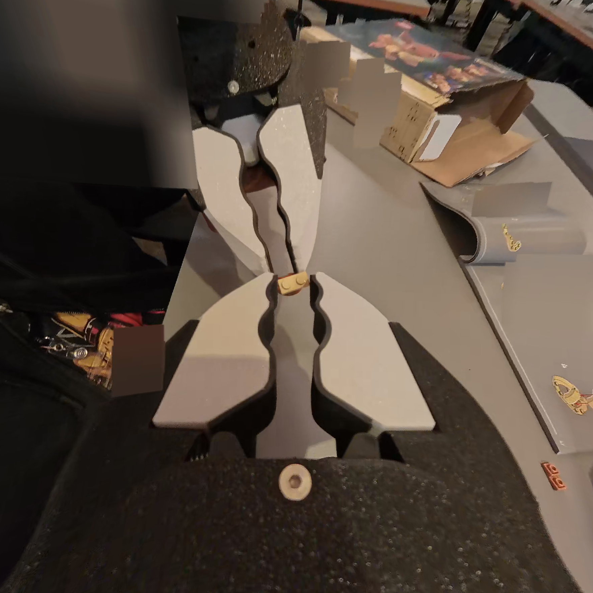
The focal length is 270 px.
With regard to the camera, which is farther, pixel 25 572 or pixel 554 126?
pixel 554 126

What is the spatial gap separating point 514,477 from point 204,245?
27.9cm

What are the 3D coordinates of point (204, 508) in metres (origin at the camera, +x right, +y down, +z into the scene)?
(-0.016, 0.036, 0.046)

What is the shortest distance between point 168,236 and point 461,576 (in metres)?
0.449

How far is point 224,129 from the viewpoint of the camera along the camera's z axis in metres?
0.161

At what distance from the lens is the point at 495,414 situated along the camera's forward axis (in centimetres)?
22.5

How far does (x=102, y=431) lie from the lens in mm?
60

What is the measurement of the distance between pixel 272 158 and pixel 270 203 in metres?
0.182

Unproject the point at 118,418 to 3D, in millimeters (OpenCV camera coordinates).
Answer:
(-42, 28, 63)

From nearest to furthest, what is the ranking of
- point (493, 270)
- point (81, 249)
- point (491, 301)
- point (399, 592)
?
point (399, 592), point (81, 249), point (491, 301), point (493, 270)

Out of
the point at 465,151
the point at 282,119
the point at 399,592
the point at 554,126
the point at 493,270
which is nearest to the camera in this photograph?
the point at 399,592

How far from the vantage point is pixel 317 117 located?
14.7cm

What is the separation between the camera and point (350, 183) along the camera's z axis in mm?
364

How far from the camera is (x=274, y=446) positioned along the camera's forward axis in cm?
19.3

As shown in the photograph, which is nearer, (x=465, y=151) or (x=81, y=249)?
(x=81, y=249)

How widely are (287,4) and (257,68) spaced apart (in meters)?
2.372

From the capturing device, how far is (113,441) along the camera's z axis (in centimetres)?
5.9

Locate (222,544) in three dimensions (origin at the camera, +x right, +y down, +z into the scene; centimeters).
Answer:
(-1.2, 3.9, 4.2)

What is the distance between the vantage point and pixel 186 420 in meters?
0.063

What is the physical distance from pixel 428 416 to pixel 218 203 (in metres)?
0.136

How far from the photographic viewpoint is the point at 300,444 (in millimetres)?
196

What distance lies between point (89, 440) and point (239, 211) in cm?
11.9
